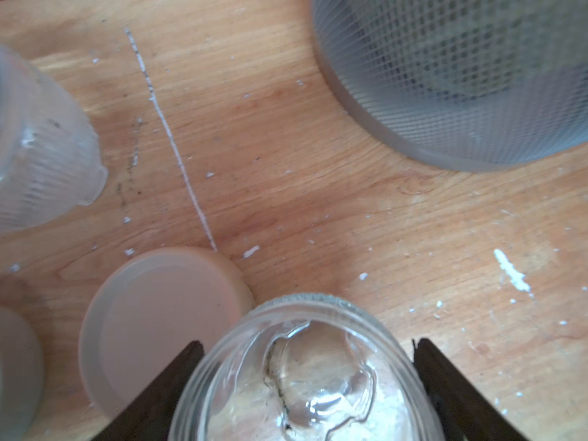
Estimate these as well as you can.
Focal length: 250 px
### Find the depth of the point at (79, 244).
15.6 cm

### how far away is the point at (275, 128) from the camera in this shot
16.4 cm

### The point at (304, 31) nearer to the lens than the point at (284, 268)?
no

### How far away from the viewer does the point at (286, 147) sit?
16.1 cm

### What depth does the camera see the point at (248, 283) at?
14.9 cm

